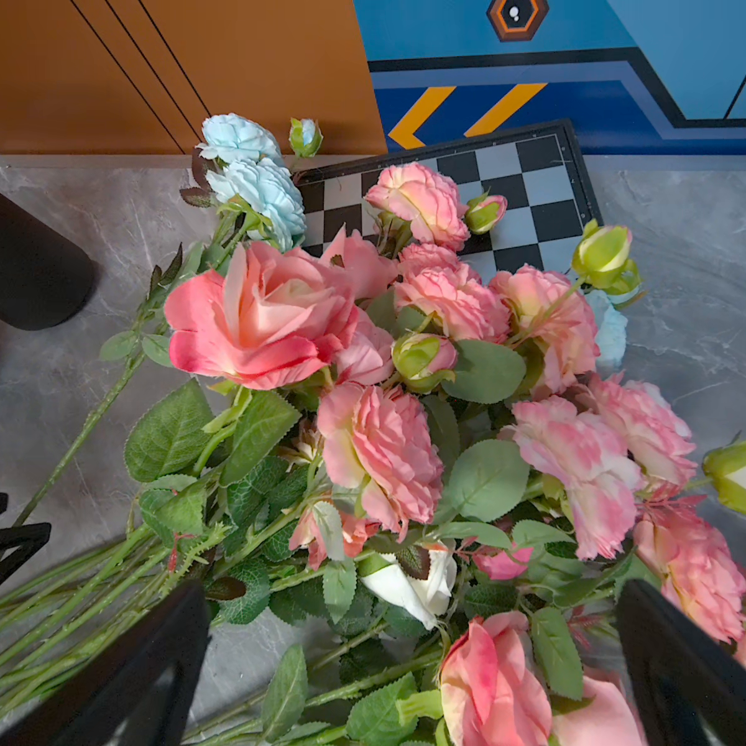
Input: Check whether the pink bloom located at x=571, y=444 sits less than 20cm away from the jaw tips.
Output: yes
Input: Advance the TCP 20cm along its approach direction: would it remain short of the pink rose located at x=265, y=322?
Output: no
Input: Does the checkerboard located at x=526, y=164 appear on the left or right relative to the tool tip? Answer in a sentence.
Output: That's right.
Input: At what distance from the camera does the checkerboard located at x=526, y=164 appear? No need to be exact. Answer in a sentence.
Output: It's roughly 36cm from the lens.
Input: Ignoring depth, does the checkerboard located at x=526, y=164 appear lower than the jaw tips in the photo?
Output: No.
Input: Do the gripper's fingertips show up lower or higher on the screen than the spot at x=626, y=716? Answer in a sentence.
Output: The gripper's fingertips are higher in the image.
